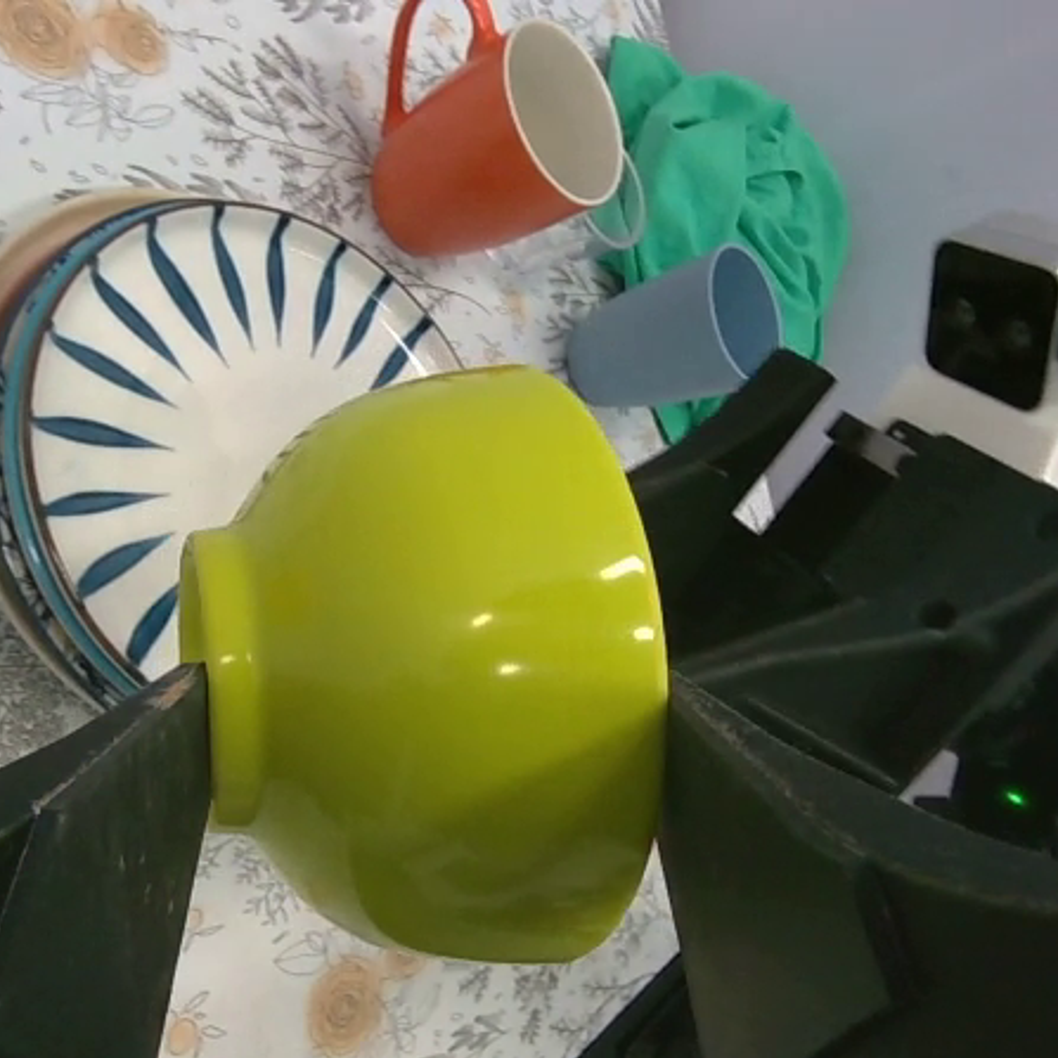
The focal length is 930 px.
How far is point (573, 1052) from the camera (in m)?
0.493
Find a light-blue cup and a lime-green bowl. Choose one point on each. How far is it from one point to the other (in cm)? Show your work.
Light-blue cup: at (682, 337), depth: about 48.4 cm
Lime-green bowl: at (424, 628), depth: about 12.6 cm
Offset in the image plane: about 18.6 cm
Depth offset = 48.4 - 12.6 = 35.8 cm
Distance = sqrt(offset in the image plane^2 + depth offset^2) = sqrt(18.6^2 + 35.8^2) = 40.3 cm
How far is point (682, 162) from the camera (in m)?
0.555
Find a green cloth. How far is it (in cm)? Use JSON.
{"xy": [730, 166], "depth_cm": 56.5}
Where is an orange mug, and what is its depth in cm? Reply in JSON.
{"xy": [510, 147], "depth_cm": 38.3}
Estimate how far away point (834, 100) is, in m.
0.666
